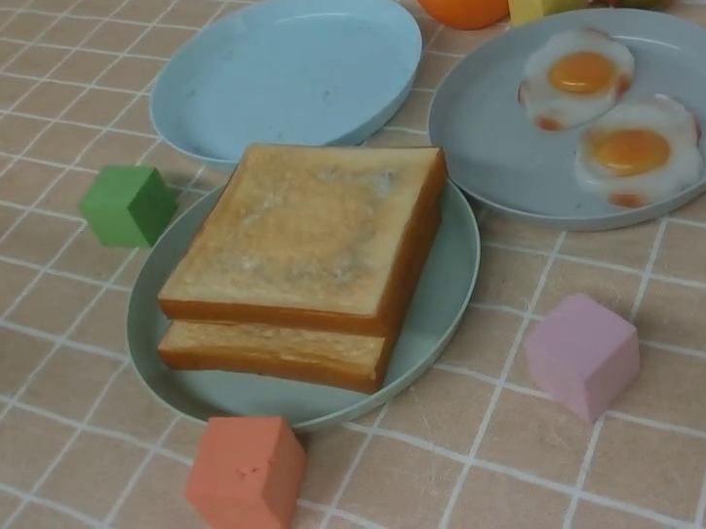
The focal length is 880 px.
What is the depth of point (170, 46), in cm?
70.3
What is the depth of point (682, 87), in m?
0.527
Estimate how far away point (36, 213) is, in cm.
58.2
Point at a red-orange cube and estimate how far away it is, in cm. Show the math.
Position in the image: (245, 471)
Endpoints: (190, 472), (304, 472)
Span in the image = 304 - 190 = 114 px
True span ≈ 4.9 cm
Distance = focal length · true span / span in the image = 880 · 4.9 / 114 = 37.8 cm
